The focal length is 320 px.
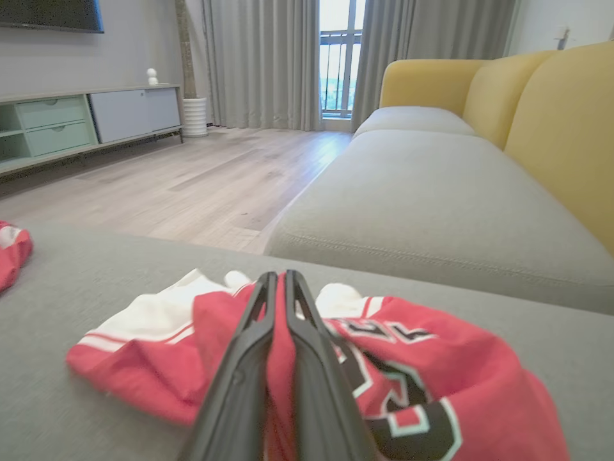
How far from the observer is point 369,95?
3316 mm

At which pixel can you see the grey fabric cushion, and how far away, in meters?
(28, 396), 0.187 meters

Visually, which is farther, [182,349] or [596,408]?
[596,408]

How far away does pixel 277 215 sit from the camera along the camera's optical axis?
1.441 metres

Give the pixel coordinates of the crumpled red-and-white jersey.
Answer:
(430, 378)

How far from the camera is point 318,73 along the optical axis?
3.368 metres

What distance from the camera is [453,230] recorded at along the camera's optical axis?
517 millimetres

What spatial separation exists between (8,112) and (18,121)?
7.3 centimetres

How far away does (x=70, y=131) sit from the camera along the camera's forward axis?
186.3cm

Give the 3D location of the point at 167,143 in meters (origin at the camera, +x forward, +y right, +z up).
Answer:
(2.912, -1.302, 0.819)

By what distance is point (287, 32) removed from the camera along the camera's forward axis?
3301 millimetres

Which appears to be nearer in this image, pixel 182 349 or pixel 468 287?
pixel 182 349

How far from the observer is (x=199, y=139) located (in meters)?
3.044

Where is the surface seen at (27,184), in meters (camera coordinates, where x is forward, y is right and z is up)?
(1.784, -1.719, 0.290)

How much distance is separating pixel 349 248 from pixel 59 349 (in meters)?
0.394

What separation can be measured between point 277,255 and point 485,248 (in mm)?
318

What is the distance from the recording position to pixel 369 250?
0.504 m

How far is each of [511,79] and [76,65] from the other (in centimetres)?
265.7

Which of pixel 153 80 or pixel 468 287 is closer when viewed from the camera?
pixel 468 287
